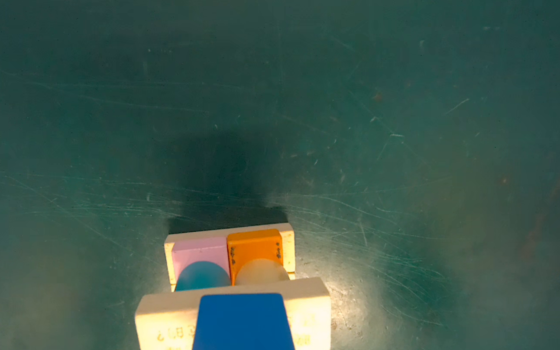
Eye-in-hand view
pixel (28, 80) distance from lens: 6 inches
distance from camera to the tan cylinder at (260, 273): 6 inches
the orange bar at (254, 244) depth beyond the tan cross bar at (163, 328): 2 inches
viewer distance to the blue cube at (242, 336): 3 inches
